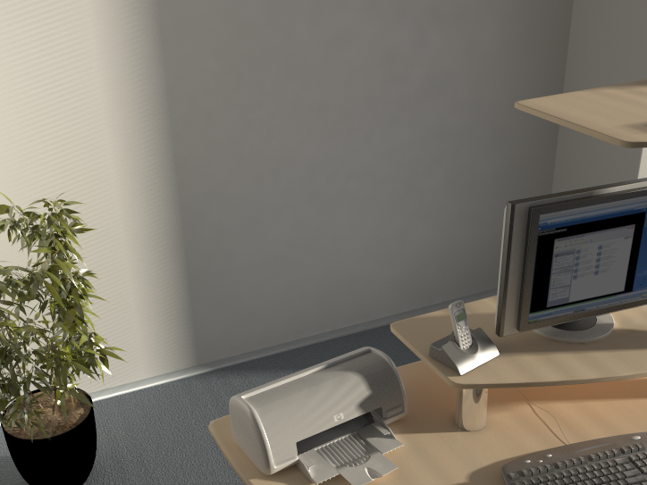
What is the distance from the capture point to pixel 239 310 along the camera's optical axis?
3.61 meters

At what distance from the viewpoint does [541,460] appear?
75.3 inches

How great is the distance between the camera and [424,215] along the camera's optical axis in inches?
152

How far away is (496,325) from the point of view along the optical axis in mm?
2095

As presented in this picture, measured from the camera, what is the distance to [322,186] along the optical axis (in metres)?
3.55

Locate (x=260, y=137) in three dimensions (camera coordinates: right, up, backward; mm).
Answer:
(-265, 437, -3330)

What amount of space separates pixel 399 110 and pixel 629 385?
1.74 meters

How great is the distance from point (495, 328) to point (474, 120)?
5.79ft

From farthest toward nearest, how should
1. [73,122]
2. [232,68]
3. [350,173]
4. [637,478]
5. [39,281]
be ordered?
1. [350,173]
2. [232,68]
3. [73,122]
4. [39,281]
5. [637,478]

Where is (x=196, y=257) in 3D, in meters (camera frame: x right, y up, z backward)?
(-0.55, -0.07, -3.41)

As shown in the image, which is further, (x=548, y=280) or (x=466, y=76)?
(x=466, y=76)

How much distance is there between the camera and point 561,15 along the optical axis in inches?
148

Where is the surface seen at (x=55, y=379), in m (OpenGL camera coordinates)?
(-0.94, -0.48, -2.74)

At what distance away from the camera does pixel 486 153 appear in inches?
152

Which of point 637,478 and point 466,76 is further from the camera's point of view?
point 466,76

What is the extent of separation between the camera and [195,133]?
3.20m

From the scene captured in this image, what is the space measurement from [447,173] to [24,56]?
77.3 inches

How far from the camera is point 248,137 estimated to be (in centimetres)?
331

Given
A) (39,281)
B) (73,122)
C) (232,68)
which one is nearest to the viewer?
(39,281)

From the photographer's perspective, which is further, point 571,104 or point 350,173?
point 350,173

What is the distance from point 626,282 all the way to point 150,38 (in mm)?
1894

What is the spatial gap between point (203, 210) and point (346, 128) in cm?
72

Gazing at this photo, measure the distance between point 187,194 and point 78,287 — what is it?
0.73 meters
